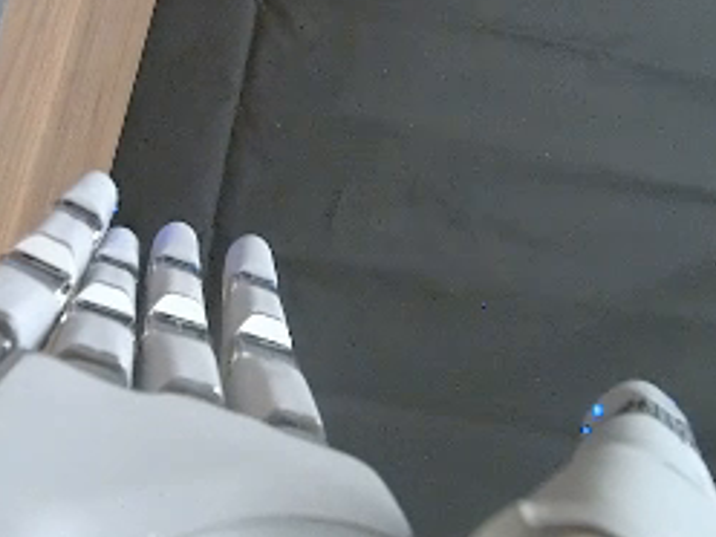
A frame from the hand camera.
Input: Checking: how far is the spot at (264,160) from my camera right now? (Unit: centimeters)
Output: 48.6 centimeters
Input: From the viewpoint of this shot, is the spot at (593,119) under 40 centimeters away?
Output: No
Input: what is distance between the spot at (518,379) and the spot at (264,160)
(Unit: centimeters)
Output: 25.4 centimeters
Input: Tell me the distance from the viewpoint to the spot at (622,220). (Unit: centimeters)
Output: 55.1 centimeters
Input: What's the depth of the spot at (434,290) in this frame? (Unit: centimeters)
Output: 51.7 centimeters
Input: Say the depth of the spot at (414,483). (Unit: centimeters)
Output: 51.4 centimeters
